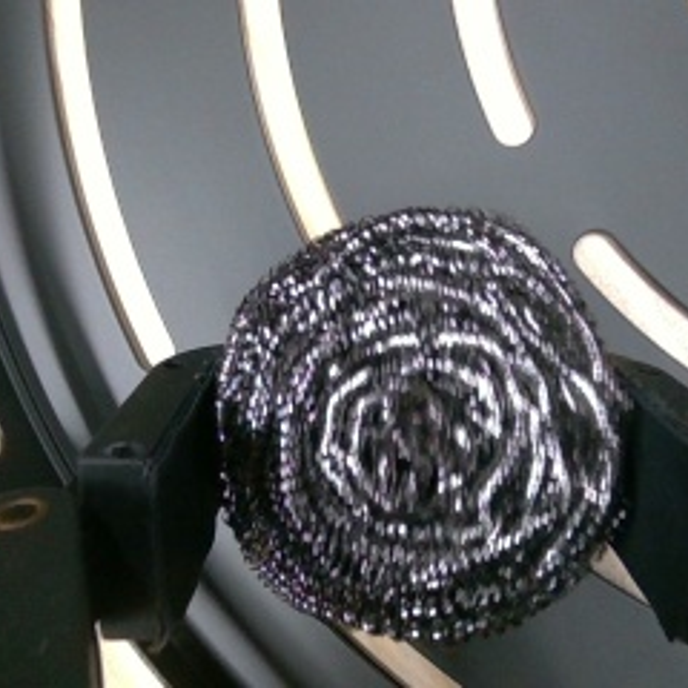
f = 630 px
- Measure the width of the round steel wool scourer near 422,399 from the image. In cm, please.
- about 4.4 cm
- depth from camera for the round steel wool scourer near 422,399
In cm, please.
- about 6.5 cm
